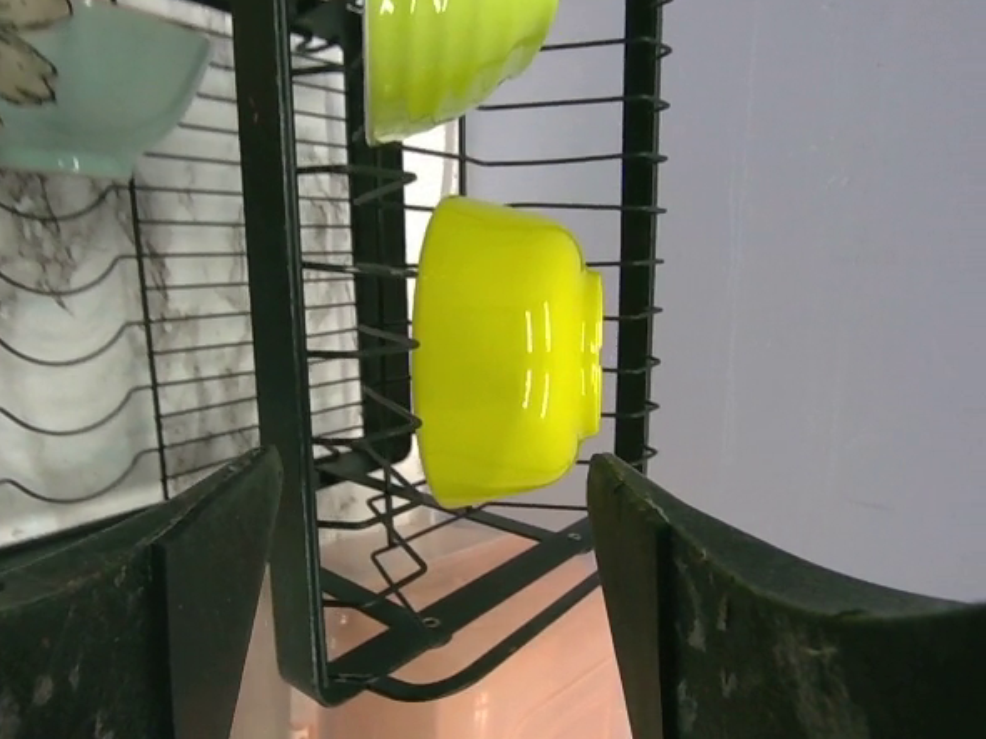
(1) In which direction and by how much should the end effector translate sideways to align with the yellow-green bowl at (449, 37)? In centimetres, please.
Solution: right by 0.4cm
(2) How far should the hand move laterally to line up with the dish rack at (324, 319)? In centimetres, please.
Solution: left by 8.8cm
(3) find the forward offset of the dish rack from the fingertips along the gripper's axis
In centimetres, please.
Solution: 25.8cm
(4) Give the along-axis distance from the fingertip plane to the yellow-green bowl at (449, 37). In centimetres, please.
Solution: 7.7cm
